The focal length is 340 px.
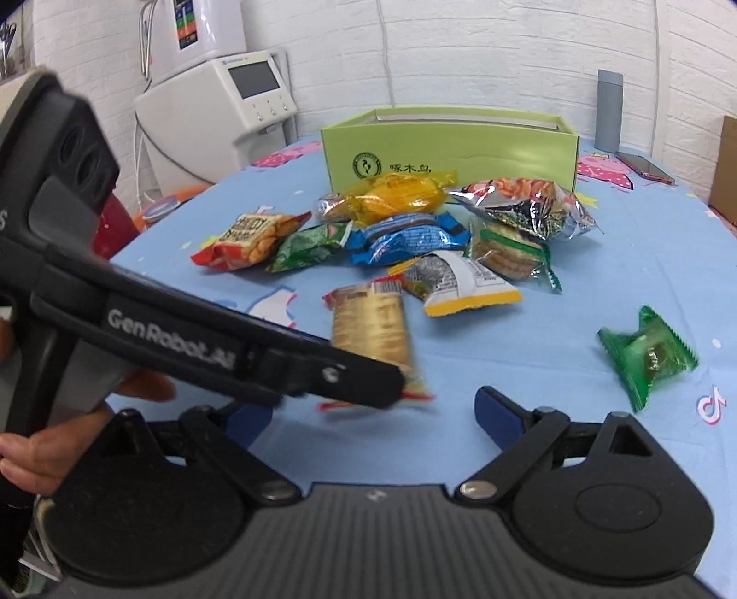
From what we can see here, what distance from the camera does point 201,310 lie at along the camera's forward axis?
70 mm

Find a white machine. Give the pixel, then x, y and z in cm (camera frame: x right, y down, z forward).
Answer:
[221,111], at (-38.9, -47.8, 68.0)

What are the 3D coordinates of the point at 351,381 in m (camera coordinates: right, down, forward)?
(-0.010, 0.026, 0.118)

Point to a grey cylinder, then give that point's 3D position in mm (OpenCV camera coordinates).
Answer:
[609,111], at (486, -412, 516)

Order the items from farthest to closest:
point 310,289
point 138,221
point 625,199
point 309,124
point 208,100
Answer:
point 309,124 > point 138,221 > point 208,100 > point 625,199 > point 310,289

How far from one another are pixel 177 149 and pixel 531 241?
0.977 meters

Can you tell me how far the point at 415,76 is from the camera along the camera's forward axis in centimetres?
71.5

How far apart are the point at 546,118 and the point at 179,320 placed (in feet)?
1.640

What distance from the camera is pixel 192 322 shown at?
0.232 ft

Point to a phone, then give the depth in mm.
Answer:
[645, 168], 460 mm

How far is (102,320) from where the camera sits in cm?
6.1

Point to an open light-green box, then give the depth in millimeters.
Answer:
(452, 148), 325 millimeters

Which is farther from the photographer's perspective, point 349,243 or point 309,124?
point 309,124

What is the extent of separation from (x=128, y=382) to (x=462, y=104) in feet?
2.836

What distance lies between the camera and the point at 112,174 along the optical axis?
0.121 metres

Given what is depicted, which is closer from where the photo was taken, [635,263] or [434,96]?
[635,263]

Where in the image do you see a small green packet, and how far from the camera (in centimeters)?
[645, 360], 15.8 centimeters

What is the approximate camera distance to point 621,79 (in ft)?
1.514

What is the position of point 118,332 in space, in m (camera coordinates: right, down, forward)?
(-0.061, 0.006, 0.063)

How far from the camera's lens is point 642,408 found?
0.146 meters

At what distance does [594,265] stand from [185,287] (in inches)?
14.95

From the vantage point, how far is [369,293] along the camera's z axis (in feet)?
0.696
